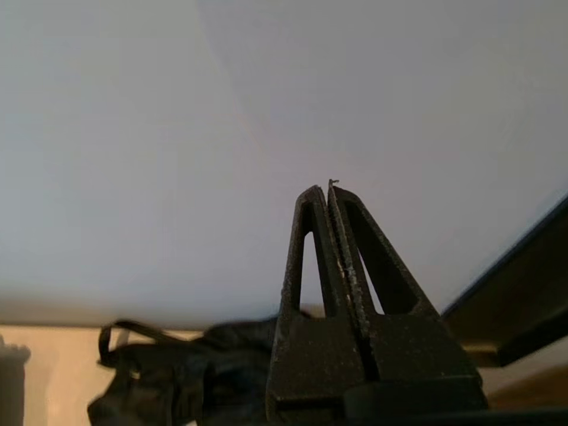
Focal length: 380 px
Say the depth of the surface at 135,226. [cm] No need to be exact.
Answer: Approximately 50 cm.
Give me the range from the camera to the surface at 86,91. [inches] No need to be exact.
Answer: Roughly 13 in from the viewpoint.
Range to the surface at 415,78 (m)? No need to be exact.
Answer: Depth: 0.33 m.
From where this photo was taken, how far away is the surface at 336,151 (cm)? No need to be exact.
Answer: I'd estimate 39 cm.
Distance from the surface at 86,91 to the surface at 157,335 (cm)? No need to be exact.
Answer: Approximately 55 cm.
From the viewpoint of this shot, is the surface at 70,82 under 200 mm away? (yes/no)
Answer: no
